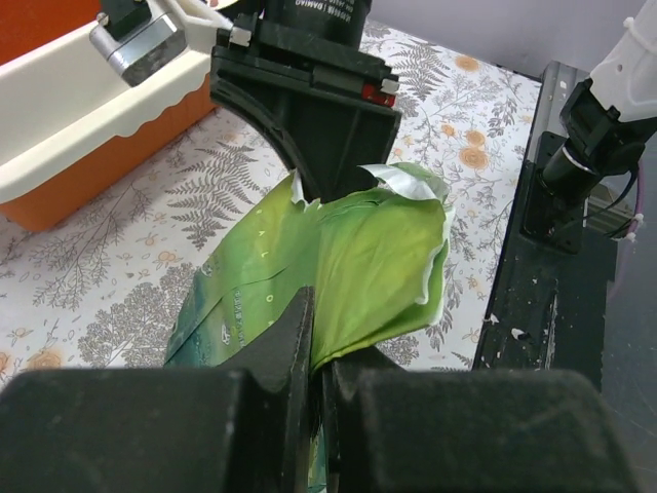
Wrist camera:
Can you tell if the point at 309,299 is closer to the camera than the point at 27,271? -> yes
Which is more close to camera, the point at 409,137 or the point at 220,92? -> the point at 220,92
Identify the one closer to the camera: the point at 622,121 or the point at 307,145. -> the point at 307,145
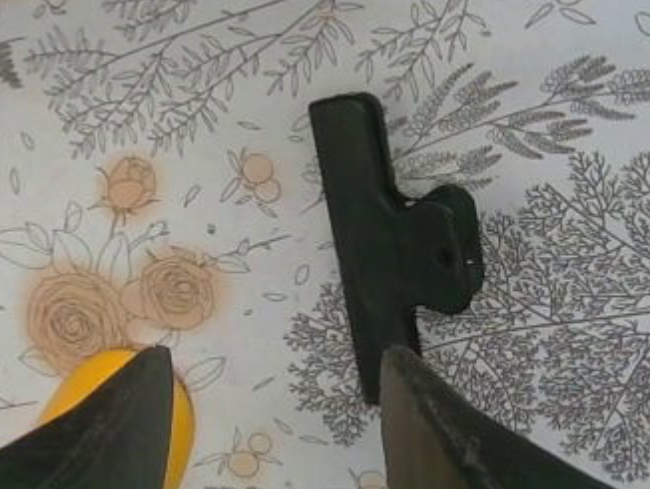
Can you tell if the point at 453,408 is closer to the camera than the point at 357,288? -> yes
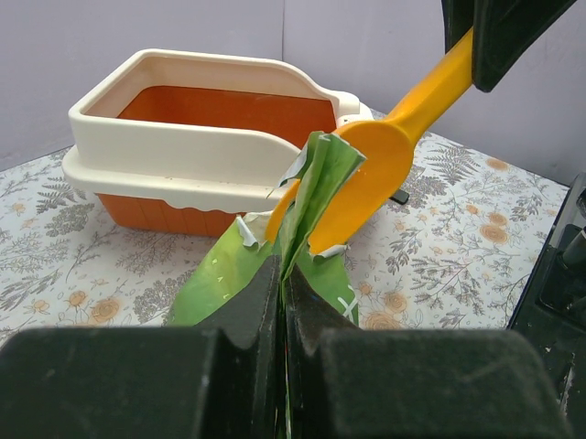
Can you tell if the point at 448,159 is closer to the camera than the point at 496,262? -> no
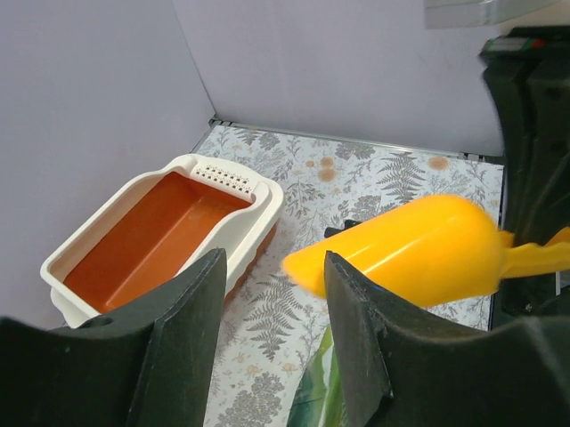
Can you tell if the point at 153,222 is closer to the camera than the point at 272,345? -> no
